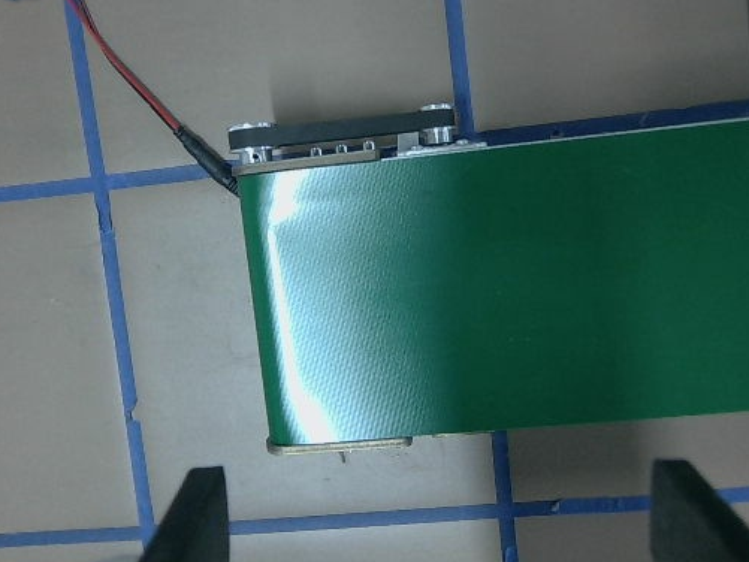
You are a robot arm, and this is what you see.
How far do I shift left or right to line up with the black connector at <214, 163>? No need to be exact.
5 inches left
In the image, to point at the black connector at <214, 163>, up or down for the end effector?
Up
Would the black connector at <214, 163> remain out ahead of the end effector after it moves 20 inches forward? Reply YES or NO.
NO
